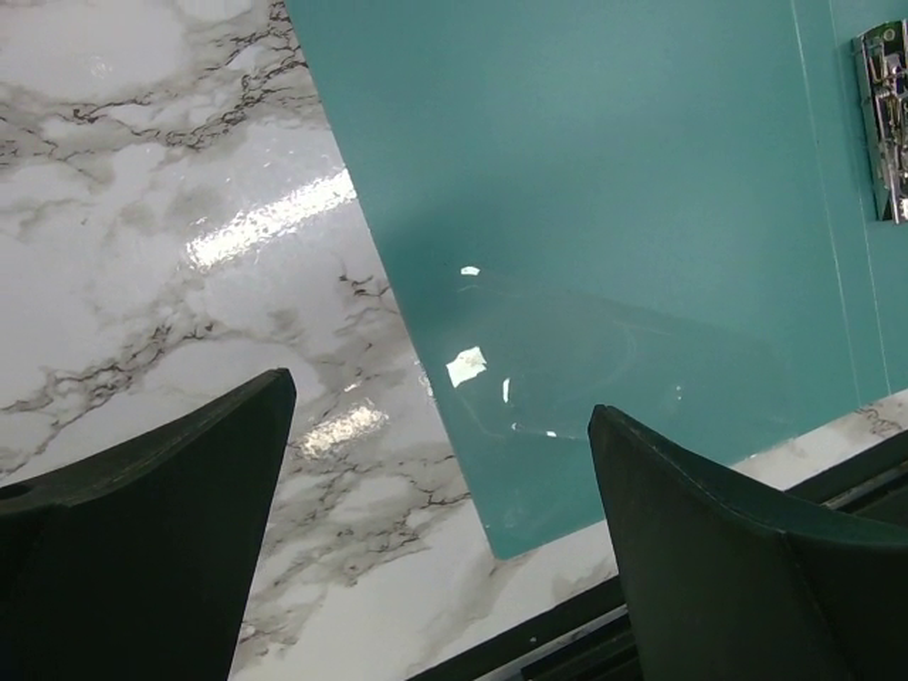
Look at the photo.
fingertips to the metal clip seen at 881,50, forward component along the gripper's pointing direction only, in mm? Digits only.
213
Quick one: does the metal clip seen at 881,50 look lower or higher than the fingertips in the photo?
higher
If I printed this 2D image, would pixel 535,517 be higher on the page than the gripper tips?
no
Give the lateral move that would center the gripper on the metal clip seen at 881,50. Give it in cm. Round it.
22 right
